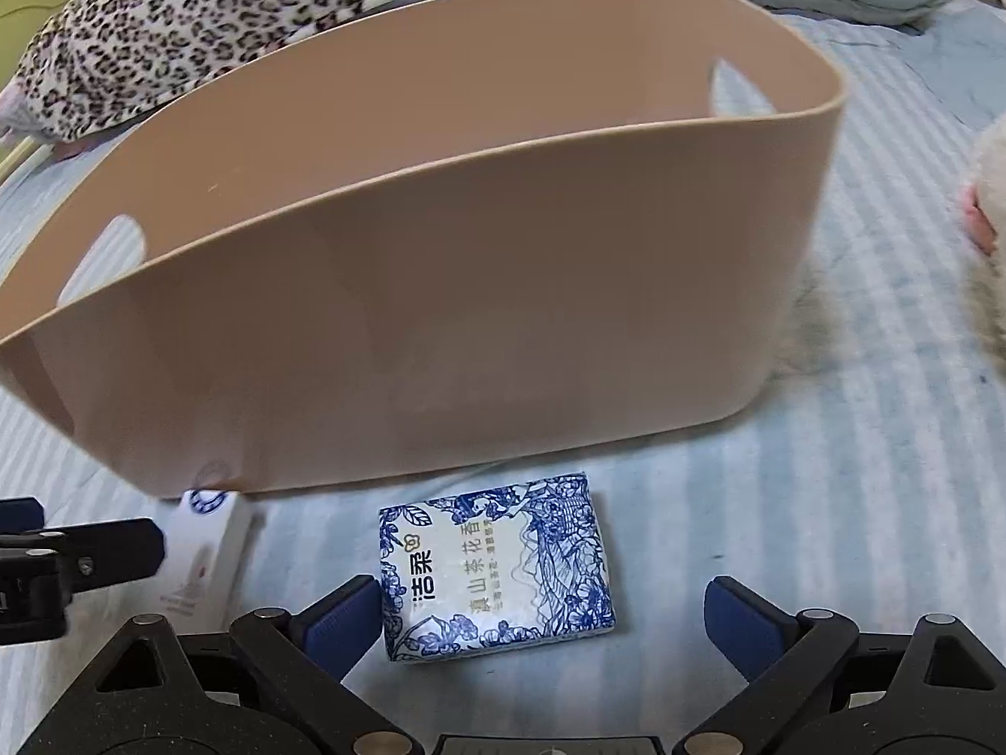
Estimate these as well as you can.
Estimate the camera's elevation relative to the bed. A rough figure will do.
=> about 16 cm
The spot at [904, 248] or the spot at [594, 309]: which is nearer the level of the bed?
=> the spot at [904, 248]
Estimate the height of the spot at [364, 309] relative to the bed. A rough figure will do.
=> about 8 cm
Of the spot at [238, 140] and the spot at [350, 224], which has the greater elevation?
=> the spot at [350, 224]
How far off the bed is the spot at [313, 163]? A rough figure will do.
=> about 4 cm
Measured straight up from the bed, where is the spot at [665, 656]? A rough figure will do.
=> about 0 cm
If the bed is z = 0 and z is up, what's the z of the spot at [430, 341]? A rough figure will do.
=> about 7 cm
